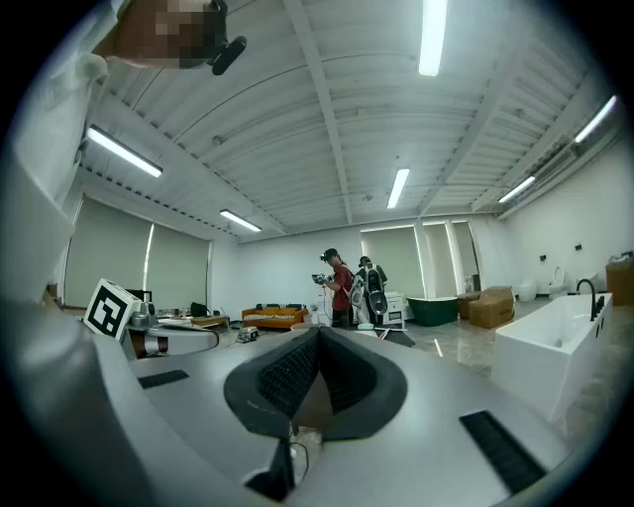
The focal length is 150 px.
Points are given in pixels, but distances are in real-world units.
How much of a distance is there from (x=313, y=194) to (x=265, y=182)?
0.955 meters

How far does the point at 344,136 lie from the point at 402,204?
2.477 m

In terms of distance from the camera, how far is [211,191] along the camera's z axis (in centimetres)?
236.7

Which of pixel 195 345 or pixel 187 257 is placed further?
pixel 187 257

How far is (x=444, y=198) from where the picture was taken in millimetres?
2919

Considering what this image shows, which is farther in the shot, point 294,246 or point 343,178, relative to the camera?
point 294,246

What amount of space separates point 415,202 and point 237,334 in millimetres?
5390

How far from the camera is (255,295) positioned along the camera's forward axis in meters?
4.438

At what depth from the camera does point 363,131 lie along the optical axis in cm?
150.0

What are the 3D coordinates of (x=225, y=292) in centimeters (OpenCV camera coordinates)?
(-291.2, 119.1, 415.0)

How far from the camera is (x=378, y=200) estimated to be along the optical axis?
3.166 metres

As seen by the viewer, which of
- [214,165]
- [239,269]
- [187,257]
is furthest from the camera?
[239,269]

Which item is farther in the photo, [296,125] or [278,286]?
[278,286]

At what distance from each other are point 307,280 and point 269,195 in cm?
245.4

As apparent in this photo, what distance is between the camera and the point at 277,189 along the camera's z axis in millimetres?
2617

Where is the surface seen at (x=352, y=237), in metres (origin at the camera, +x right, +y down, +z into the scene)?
(0.944, -0.490, 4.114)

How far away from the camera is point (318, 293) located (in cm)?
383.3

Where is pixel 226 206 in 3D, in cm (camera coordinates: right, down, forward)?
(-206.1, -107.7, 294.3)

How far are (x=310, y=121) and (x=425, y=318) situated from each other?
159.53 inches

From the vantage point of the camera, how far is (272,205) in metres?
3.146

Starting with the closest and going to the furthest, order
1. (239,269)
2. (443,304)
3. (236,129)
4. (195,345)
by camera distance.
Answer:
(195,345) < (236,129) < (443,304) < (239,269)

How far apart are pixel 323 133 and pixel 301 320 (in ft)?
12.131

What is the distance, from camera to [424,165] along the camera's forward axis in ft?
6.568
